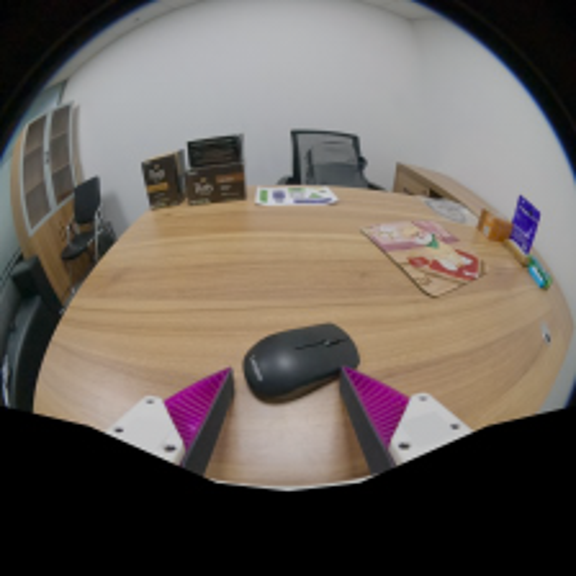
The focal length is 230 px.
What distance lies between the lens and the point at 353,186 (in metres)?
1.086

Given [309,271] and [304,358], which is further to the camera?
[309,271]

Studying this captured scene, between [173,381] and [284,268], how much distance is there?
0.208 m

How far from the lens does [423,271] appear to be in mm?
316

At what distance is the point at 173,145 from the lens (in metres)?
1.322

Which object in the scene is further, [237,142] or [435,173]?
[435,173]

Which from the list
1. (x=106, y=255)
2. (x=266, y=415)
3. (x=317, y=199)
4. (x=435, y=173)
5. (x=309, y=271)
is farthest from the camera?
(x=435, y=173)

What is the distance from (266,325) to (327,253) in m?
0.165

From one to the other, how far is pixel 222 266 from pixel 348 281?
0.182 metres

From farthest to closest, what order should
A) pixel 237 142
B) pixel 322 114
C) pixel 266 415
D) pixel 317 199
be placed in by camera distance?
1. pixel 322 114
2. pixel 317 199
3. pixel 237 142
4. pixel 266 415

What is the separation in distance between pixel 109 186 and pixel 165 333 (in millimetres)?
2188

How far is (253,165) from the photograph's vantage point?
1.515m

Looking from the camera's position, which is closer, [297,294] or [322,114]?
[297,294]

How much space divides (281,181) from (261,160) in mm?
590

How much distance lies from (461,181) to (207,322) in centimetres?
176.0

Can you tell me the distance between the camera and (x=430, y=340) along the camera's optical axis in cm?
22.2

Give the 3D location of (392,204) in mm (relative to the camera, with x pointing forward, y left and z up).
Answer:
(538, -283, 225)

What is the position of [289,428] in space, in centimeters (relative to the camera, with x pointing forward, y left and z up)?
(16.1, -0.1, -11.8)

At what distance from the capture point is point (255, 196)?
0.536m

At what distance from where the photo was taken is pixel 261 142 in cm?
140.1

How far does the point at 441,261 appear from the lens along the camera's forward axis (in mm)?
341

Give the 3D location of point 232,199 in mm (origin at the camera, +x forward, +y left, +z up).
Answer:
(513, 137, 216)

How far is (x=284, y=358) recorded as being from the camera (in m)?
0.182
